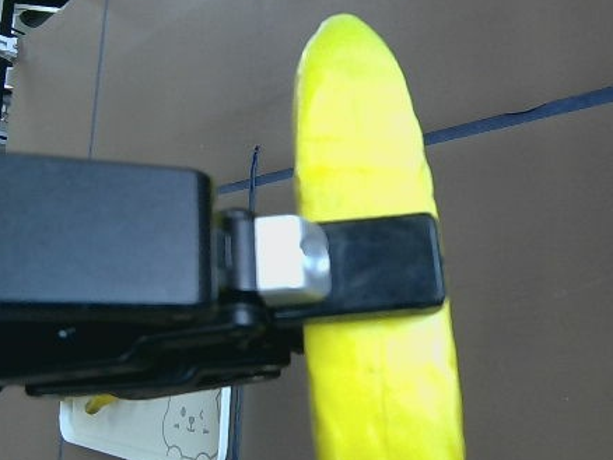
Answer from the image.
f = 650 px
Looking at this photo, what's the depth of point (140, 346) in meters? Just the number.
0.133
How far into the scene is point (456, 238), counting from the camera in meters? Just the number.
0.459
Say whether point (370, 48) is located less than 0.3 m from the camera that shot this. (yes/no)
Yes
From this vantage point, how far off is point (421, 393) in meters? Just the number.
0.134
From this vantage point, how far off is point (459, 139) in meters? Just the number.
0.471
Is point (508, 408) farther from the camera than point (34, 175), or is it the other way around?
point (508, 408)
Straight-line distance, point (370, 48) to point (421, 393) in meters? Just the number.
0.082
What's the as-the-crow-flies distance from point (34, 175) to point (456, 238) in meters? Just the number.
0.379
